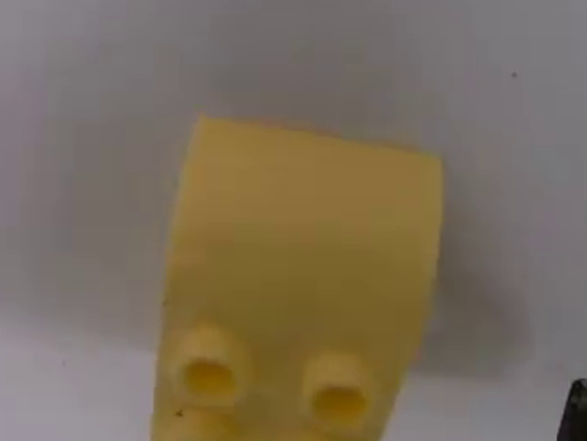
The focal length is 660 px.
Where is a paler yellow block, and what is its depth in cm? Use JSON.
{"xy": [306, 234], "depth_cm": 7.7}
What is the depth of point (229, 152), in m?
0.08
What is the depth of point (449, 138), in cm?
8.4
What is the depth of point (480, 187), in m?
0.09
